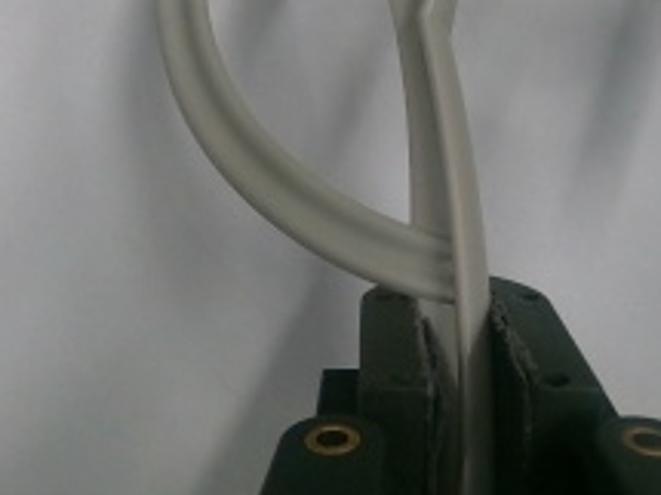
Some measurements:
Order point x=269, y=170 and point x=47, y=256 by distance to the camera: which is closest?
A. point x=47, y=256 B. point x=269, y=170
B
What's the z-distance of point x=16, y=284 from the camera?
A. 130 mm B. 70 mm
A
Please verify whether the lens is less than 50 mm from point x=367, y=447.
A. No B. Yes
A
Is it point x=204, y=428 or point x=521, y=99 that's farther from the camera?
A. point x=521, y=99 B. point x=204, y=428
A
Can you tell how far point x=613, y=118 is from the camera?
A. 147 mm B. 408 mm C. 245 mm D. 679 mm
A
